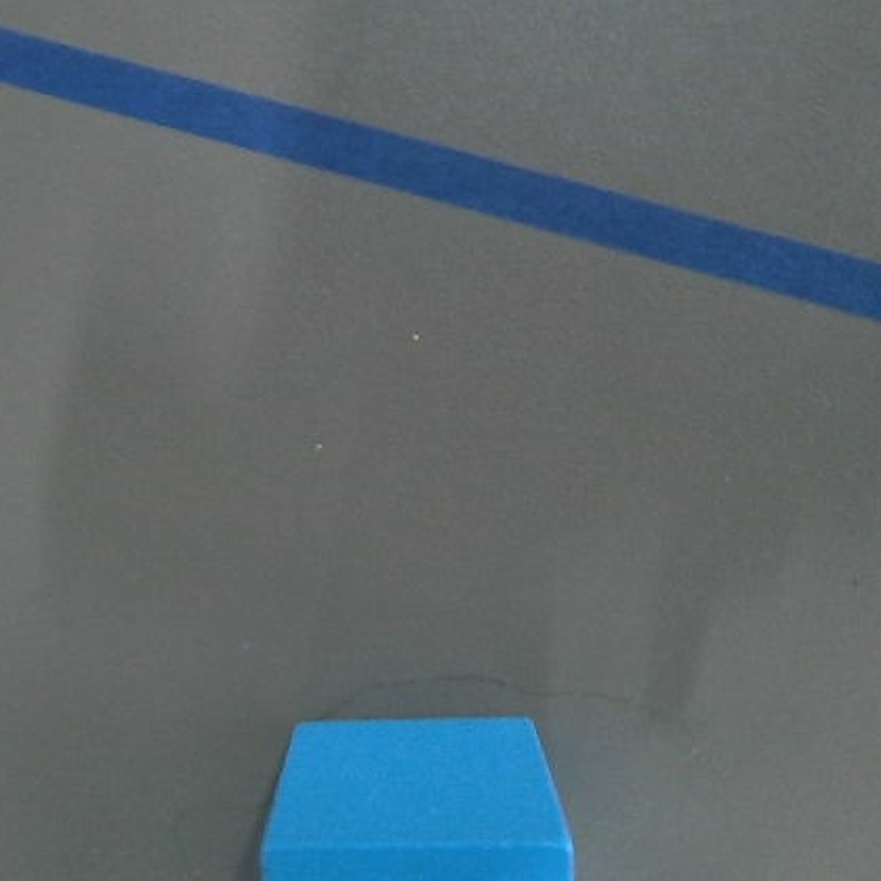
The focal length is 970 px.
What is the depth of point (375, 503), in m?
0.196
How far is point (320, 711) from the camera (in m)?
0.203
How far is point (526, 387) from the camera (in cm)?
19.1
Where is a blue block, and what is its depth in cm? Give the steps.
Location: (417, 852)
Edges: (263, 843), (570, 843)
Size in pixels = 570 - 263 = 307 px
Actual size: about 4.8 cm
Depth = focal length * actual size / size in pixels = 970 * 4.8 / 307 = 15.2 cm
